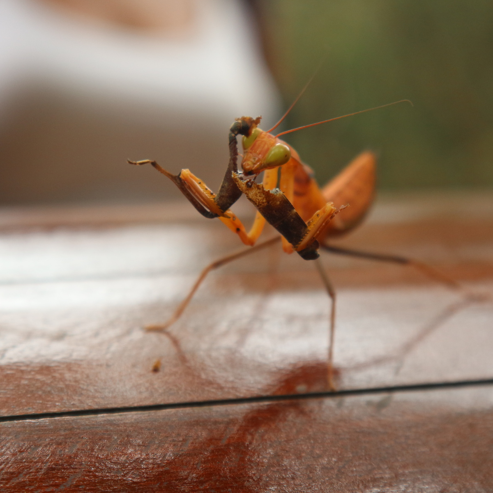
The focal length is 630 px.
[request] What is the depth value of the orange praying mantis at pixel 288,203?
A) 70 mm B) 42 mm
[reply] A
